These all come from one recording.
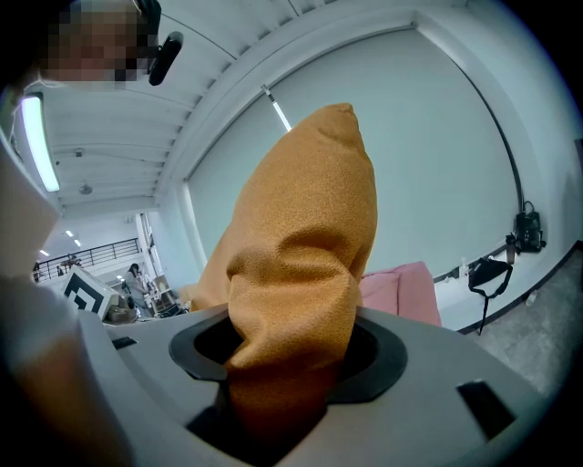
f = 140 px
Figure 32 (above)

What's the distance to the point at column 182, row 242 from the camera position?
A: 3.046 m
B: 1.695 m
B: 1.695 m
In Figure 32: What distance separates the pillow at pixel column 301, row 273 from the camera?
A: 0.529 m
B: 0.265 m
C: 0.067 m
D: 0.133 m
C: 0.067 m
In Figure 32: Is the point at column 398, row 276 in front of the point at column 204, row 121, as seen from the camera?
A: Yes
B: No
A: Yes
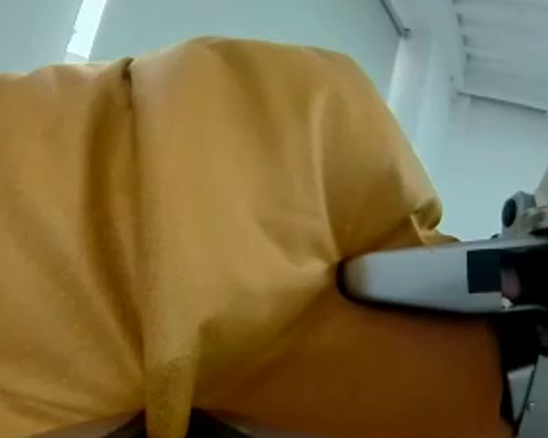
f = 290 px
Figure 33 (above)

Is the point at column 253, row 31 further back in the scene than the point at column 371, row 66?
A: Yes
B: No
B: No
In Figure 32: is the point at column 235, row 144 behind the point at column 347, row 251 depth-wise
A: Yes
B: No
A: Yes
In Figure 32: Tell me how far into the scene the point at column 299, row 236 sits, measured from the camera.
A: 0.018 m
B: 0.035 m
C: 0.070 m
C: 0.070 m
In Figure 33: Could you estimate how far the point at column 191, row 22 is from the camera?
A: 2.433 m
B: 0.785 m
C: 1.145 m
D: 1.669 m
B: 0.785 m
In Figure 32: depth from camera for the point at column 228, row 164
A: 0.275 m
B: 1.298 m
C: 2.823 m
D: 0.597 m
B: 1.298 m
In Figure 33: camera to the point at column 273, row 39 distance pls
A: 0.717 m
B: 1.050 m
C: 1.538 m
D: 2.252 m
B: 1.050 m
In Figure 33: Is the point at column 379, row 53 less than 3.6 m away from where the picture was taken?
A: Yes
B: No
A: Yes
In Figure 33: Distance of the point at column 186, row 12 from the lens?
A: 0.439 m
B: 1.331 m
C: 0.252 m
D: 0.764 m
D: 0.764 m
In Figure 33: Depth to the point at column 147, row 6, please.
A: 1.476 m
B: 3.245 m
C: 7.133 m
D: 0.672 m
D: 0.672 m
